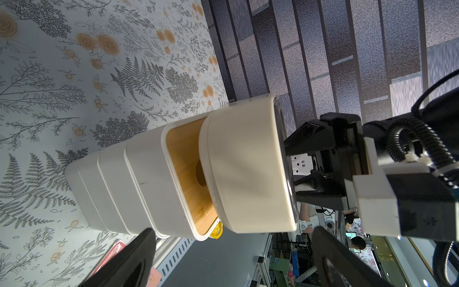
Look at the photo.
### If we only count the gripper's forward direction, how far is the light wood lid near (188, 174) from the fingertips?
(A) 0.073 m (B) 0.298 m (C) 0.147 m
A

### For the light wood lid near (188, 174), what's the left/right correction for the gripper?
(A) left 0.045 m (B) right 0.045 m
A

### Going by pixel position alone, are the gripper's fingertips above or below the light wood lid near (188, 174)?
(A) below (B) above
A

